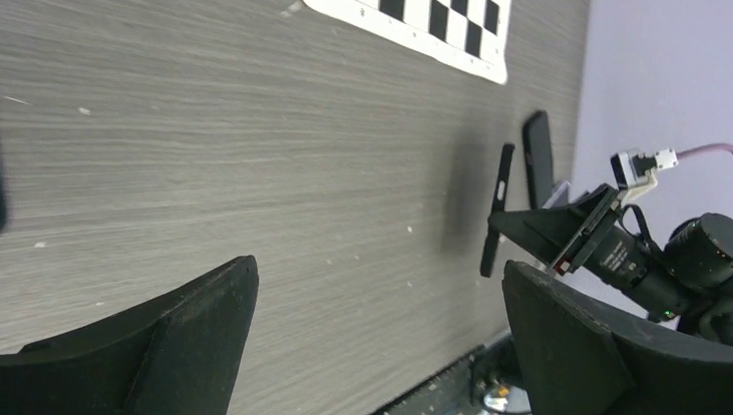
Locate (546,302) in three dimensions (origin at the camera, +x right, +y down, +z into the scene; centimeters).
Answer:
(4.5, 2.4, 10.6)

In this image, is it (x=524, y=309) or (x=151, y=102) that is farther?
(x=151, y=102)

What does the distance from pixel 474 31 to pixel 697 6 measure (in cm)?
48.6

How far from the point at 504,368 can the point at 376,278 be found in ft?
1.135

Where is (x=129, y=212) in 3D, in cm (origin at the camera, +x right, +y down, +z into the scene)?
(-13.8, 0.3, 25.8)

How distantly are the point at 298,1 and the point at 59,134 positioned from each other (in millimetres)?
184

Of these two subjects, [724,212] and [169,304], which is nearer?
[169,304]

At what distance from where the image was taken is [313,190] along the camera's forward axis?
0.357 m

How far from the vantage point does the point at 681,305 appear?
16.01 inches

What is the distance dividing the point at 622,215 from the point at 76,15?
453mm

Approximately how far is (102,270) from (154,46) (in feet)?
0.434

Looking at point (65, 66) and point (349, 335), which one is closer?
point (65, 66)

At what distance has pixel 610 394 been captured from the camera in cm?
7.6

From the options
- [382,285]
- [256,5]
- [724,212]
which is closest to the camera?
[256,5]

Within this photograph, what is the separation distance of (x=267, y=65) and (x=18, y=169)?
0.524 feet

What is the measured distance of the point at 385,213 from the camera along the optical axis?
427 millimetres

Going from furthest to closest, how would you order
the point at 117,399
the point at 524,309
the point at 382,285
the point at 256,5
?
the point at 382,285 → the point at 256,5 → the point at 524,309 → the point at 117,399

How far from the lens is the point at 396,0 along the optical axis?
39.7cm

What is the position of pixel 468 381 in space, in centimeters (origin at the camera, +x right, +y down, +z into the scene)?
(14.5, 24.7, 60.4)

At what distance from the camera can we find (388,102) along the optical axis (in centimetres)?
40.9

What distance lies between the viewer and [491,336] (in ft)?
2.126

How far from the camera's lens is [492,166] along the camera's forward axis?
1.896 ft

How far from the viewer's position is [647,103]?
2.477ft
